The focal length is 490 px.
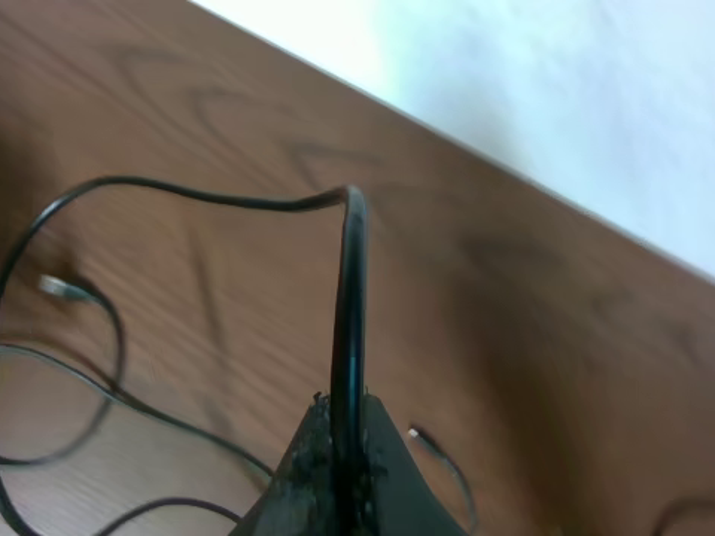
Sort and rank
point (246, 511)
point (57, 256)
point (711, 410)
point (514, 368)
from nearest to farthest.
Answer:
point (246, 511)
point (57, 256)
point (514, 368)
point (711, 410)

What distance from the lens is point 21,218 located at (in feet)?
1.290

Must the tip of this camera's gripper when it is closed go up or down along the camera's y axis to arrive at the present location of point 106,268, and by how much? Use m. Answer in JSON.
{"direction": "up", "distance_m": 0.034}

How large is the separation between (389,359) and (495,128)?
24.5cm

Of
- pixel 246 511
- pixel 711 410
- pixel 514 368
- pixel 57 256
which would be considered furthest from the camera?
pixel 711 410

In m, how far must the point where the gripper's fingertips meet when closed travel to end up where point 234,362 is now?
0.318

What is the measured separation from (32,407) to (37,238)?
137mm

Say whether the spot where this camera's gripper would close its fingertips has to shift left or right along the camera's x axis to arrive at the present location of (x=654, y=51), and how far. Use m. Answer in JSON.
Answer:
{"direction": "right", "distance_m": 0.215}

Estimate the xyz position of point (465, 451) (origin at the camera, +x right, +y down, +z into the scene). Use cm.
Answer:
(9.1, 15.5, 41.3)

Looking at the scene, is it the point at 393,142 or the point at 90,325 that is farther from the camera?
the point at 393,142

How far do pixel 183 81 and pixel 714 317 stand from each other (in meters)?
0.596

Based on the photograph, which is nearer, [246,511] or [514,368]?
[246,511]

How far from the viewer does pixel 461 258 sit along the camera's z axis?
0.474 meters

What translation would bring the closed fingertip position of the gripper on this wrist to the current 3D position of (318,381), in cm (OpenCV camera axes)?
(-2.9, 6.1, 30.9)

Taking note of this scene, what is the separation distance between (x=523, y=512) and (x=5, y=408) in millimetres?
417

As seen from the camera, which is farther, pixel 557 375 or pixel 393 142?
pixel 393 142

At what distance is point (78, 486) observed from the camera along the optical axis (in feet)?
1.117

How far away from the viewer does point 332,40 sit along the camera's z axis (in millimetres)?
468

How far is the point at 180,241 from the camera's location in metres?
0.417

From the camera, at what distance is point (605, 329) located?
48.3 cm

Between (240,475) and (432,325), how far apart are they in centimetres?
20.6

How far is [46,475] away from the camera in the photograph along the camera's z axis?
338mm

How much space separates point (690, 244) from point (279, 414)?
0.434 m

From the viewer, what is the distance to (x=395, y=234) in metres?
0.467

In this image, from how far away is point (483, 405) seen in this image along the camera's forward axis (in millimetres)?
429

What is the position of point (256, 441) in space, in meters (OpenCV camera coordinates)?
(-0.080, 0.137, 0.378)

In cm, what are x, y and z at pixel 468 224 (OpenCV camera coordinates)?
(11.0, -4.4, 48.9)
